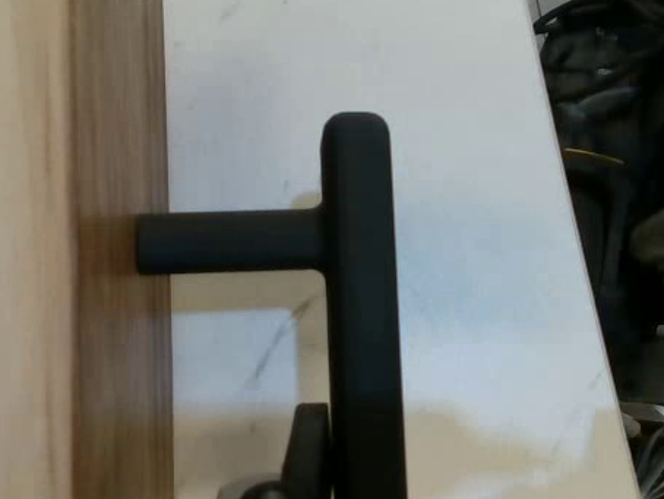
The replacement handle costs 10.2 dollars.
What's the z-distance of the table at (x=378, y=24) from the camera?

27.1 centimetres

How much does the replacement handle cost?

The replacement handle costs 10.2 dollars.

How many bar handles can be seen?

There is one bar handle.

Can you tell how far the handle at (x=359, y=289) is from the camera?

16.8 centimetres

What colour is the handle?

The handle is black.

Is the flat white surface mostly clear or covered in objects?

Mostly clear

